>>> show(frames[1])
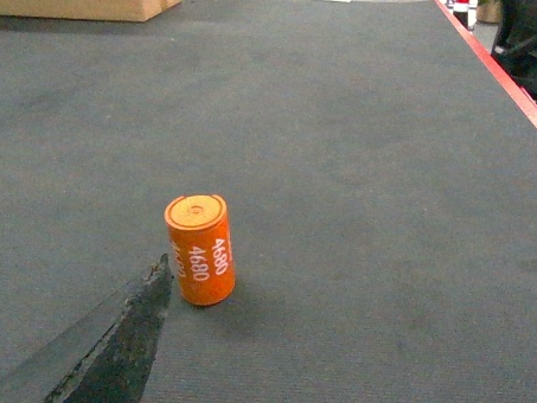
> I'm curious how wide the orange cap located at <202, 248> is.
0.044 metres
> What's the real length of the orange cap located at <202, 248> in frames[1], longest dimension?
0.091 metres
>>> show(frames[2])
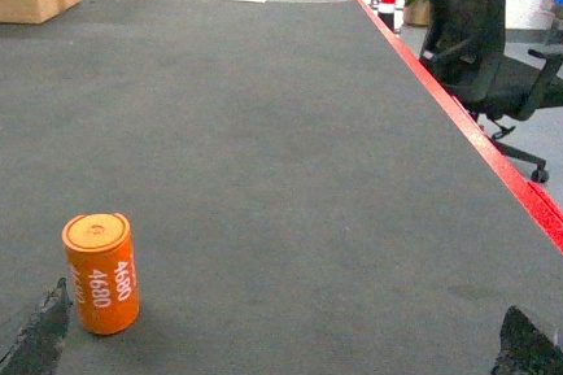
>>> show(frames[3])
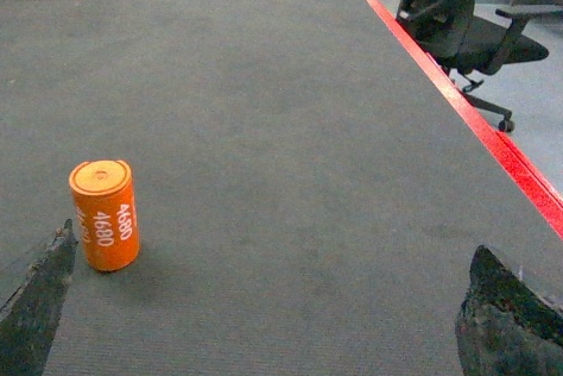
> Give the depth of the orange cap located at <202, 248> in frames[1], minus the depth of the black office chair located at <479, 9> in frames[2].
-1.447 metres
